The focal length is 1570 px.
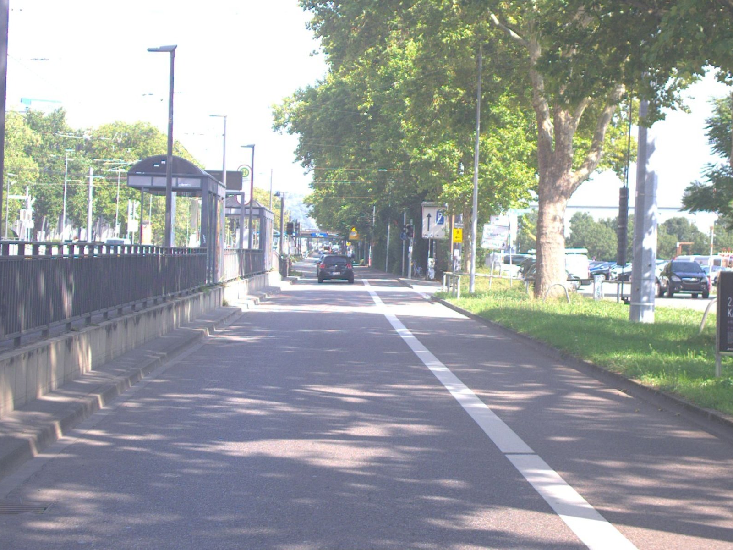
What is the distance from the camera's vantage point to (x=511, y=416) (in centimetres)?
1462

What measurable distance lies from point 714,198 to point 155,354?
50574mm

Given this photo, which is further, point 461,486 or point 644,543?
point 461,486

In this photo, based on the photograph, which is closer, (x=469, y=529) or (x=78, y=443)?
(x=469, y=529)

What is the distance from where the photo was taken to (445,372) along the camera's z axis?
1931cm

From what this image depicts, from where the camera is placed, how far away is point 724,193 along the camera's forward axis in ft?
222

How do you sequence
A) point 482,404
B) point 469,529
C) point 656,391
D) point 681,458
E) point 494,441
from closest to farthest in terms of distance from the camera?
point 469,529 → point 681,458 → point 494,441 → point 482,404 → point 656,391

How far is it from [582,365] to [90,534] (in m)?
13.3

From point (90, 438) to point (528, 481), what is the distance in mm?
3969

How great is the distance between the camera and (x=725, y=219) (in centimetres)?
7917

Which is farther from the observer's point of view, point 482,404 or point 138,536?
point 482,404

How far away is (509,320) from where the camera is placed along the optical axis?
31971mm

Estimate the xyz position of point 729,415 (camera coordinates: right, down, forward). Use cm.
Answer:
(312, 120, 1353)

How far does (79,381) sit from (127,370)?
1.83 m

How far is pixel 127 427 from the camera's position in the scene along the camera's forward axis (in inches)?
530

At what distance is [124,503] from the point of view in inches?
378

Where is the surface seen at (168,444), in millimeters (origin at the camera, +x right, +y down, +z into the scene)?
(-1556, 1323, 12300)

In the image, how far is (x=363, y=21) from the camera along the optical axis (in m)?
44.6

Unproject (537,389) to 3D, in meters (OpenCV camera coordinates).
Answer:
(1.89, 1.25, 17.34)

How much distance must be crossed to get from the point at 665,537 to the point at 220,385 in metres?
9.45

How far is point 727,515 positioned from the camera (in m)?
9.30

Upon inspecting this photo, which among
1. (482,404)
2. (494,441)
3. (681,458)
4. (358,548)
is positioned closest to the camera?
(358,548)

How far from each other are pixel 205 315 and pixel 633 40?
32.0ft
